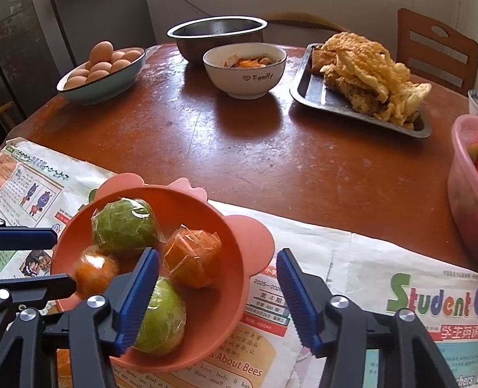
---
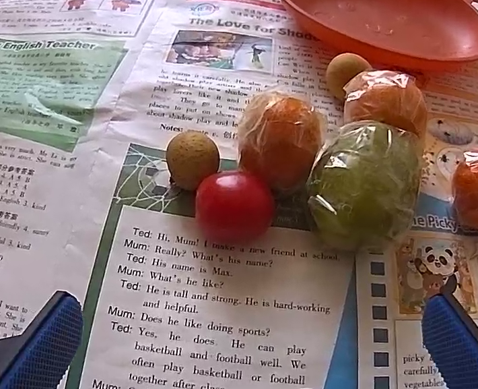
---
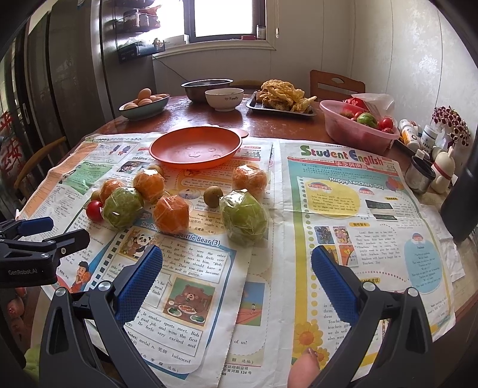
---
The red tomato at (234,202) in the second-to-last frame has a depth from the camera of 15.1 cm.
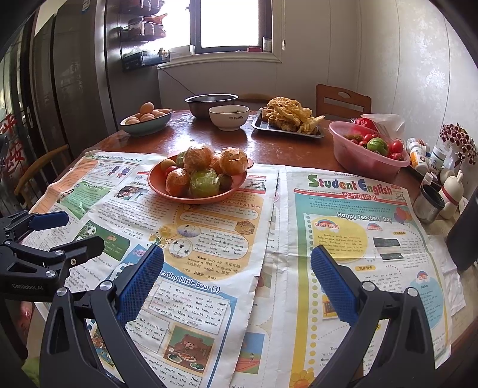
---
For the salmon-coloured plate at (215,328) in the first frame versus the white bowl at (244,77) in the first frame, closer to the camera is the salmon-coloured plate.
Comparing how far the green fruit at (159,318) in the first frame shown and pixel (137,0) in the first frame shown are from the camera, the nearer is the green fruit at (159,318) in the first frame shown.
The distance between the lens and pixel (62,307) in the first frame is 12.9 cm.
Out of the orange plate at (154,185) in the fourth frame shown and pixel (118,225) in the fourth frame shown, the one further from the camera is the orange plate at (154,185) in the fourth frame shown.
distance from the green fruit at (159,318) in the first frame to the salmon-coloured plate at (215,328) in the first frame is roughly 3.5 cm
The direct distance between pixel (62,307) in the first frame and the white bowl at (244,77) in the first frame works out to 29.5 cm.
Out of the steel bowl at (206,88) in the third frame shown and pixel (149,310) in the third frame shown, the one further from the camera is the steel bowl at (206,88) in the third frame shown.
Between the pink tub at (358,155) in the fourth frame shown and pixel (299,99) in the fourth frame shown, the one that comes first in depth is the pink tub at (358,155) in the fourth frame shown.
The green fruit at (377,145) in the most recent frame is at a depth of 26.5 cm.
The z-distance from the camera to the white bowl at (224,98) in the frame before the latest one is 44.5 cm.
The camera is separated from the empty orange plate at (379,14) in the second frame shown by 27.1 cm.
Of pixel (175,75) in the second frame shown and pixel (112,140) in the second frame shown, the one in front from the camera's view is pixel (112,140) in the second frame shown.
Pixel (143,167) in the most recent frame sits 33.2 cm from the camera.
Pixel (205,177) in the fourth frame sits 23.7 cm from the camera.
